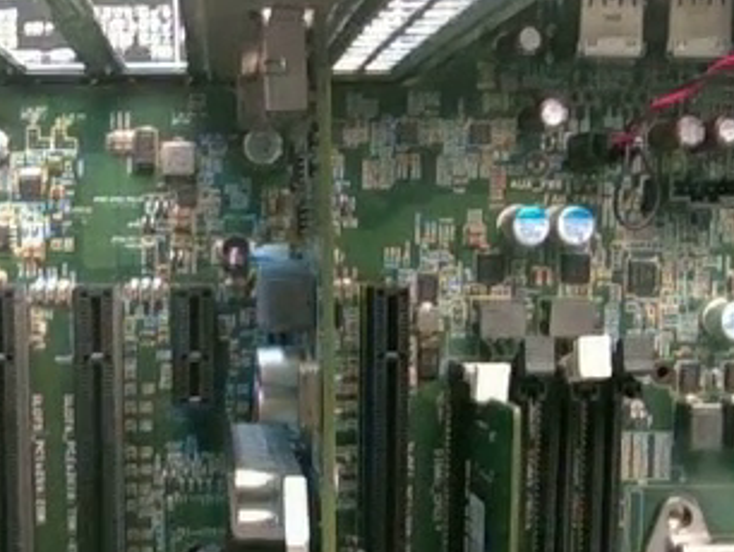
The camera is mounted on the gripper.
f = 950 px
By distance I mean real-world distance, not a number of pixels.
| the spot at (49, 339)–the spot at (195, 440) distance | 4 cm. |
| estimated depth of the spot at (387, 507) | 21 cm. |
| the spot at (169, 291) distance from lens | 20 cm. |
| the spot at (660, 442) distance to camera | 22 cm. |
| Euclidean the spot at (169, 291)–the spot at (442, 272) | 6 cm. |
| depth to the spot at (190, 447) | 20 cm. |
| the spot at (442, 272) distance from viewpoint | 21 cm. |
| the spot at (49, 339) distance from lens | 20 cm. |
